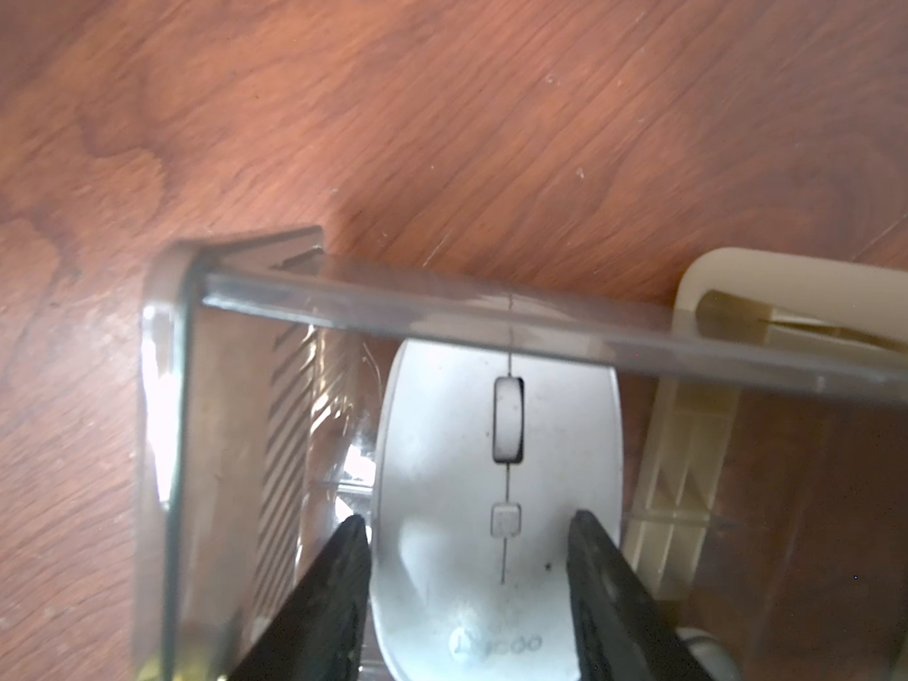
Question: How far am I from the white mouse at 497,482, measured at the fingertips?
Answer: 0.6 in

